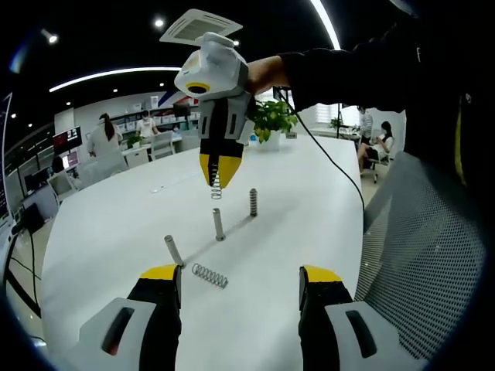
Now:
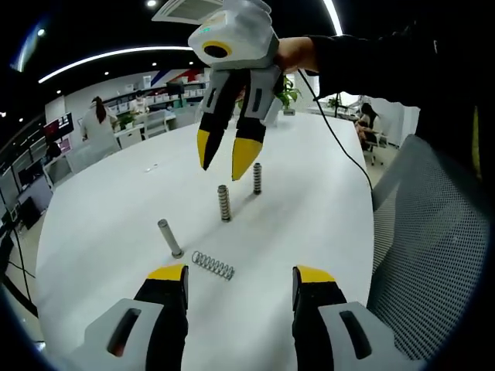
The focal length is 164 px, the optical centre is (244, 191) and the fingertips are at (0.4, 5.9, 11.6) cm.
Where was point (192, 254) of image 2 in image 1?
[193, 266]
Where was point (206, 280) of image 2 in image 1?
[204, 289]
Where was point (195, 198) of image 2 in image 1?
[196, 218]
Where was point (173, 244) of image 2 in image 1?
[177, 257]
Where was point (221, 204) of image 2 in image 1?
[216, 224]
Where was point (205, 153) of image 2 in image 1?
[208, 173]
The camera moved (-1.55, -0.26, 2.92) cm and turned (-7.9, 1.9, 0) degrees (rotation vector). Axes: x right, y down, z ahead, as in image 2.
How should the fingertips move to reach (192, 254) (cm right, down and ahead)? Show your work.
Same point in image 1: (193, 266)
Lens distortion: too large to triangulate
Depth ≈ 19.3 cm
Right of the camera ≈ -6.7 cm
Down from the camera ≈ 8.1 cm
From the fingertips = (right, down, depth) - fingertips = (-6.7, 8.1, 19.3) - (0.4, 5.9, 11.6) = (-7.1, 2.2, 7.7) cm
Between the fingers? no
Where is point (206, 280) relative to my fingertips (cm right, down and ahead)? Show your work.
Same point in image 1: (204, 289)
Lens distortion: too large to triangulate
Depth ≈ 16.2 cm
Right of the camera ≈ -4.3 cm
Down from the camera ≈ 10.0 cm
From the fingertips = (right, down, depth) - fingertips = (-4.3, 10.0, 16.2) - (0.4, 5.9, 11.6) = (-4.7, 4.1, 4.6) cm
Between the fingers? no
